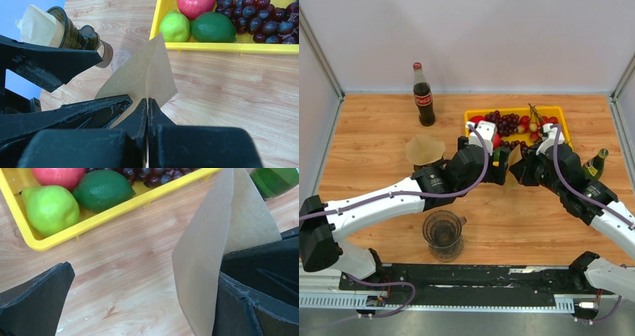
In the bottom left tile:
Input: to reach the filter seen at <223, 222> do the jaws go right? Return a boolean.
Output: true
